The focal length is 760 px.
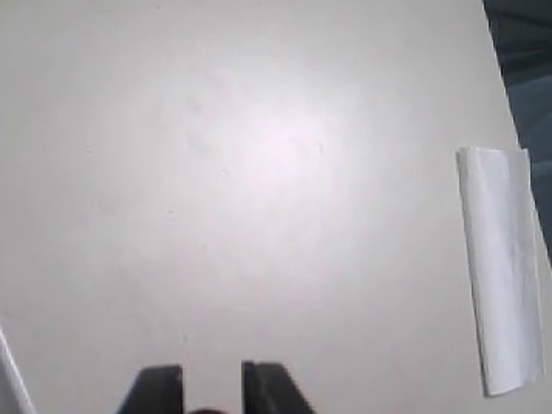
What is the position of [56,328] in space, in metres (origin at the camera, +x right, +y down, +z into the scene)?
(-0.102, 0.057, 0.347)

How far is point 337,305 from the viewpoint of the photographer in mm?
549

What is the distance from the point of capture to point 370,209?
607mm

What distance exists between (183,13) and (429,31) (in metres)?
0.360

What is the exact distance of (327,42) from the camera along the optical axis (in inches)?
23.28

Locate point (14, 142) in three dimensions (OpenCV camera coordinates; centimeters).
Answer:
(-12.0, -3.0, 34.3)

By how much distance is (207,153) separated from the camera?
455mm

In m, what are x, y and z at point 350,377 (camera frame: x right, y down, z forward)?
(0.052, 0.122, 0.548)

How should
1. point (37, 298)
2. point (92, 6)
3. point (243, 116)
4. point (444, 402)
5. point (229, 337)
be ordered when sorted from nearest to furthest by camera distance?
point (37, 298) → point (92, 6) → point (229, 337) → point (243, 116) → point (444, 402)

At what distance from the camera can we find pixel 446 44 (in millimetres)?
782

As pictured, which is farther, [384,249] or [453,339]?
[453,339]

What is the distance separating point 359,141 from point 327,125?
0.046m

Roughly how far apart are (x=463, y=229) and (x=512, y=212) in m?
0.097

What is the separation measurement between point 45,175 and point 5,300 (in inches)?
2.50

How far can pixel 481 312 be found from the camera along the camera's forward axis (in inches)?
29.37

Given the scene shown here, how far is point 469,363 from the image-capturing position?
71.4cm

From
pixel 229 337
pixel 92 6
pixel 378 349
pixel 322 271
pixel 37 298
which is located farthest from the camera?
pixel 378 349

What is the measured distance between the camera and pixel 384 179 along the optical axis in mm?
633

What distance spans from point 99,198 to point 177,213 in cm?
5.7

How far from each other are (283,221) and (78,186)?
17.5 centimetres

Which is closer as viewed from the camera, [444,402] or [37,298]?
[37,298]

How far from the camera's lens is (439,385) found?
0.659 m

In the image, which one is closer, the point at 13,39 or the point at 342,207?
the point at 13,39
